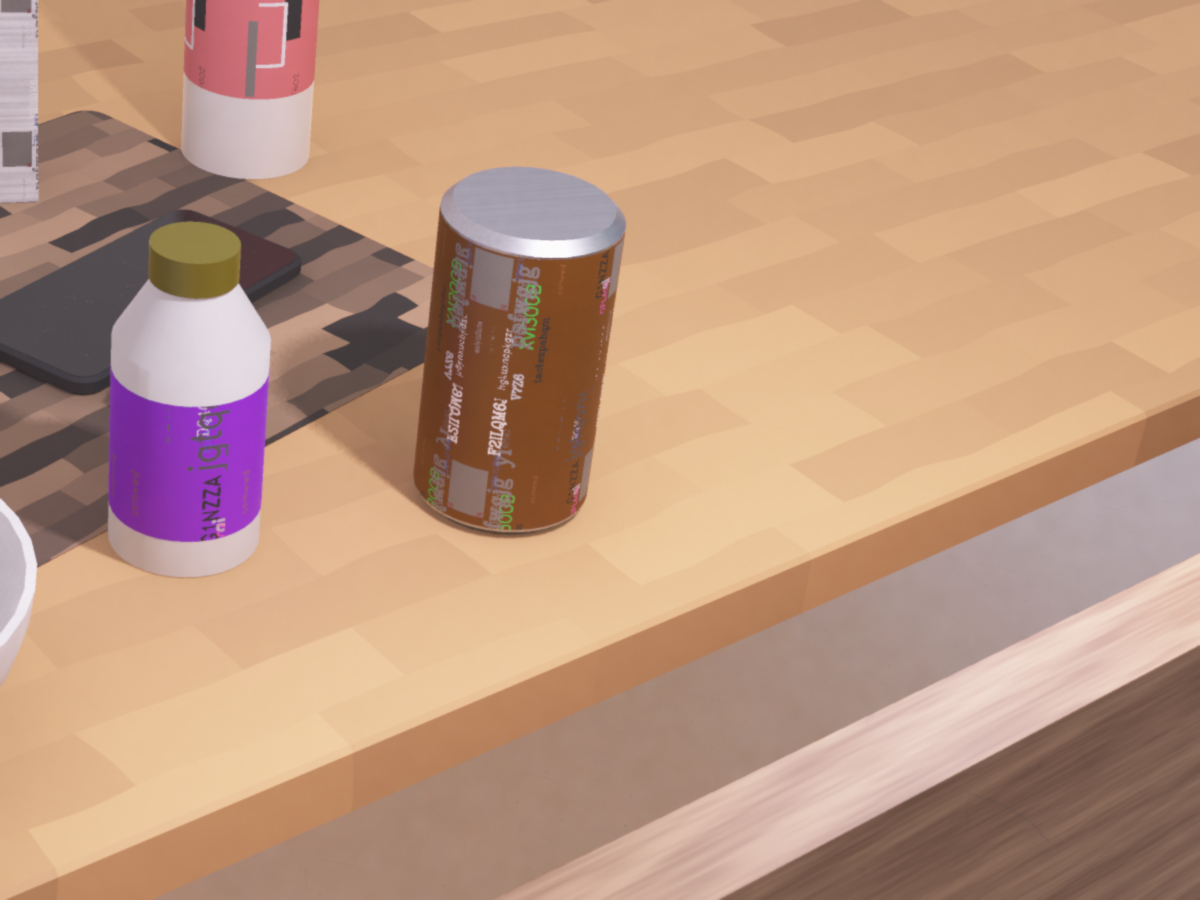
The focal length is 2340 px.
Operator: Could you check if the bottle at (188, 410) is closer to the camera than 2 m? (Y/N)
Robot: Y
Operator: i need the depth for the can at (516, 348)
(Unit: meters) Reply in plain English.
Robot: The camera is 0.819 m from the can at (516, 348).
Operator: Any idea how far the bottle at (188, 410) is from the can at (516, 348) (meters)? Reply in plain English.
Robot: Looks like 0.116 m.
